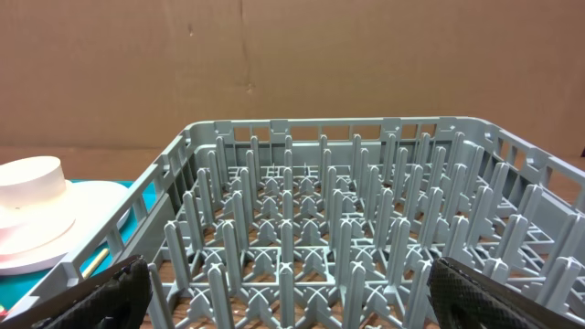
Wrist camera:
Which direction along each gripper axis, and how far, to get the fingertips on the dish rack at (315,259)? 2.7 centimetres to the right; 15.5 centimetres down; 17.5 centimetres forward.
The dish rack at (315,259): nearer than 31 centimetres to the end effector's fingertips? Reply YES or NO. YES.
